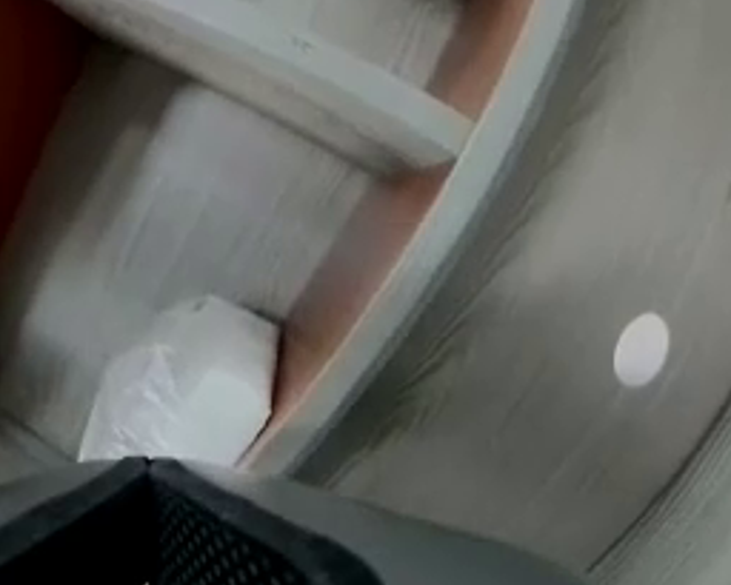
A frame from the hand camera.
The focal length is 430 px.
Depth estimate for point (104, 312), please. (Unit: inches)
10.0 inches
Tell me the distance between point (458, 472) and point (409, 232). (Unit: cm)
23.1 centimetres
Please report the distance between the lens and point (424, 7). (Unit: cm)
24.7 centimetres
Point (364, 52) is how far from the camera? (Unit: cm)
24.7 centimetres
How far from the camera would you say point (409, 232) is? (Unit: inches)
5.7 inches
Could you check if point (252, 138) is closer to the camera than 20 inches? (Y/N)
Y
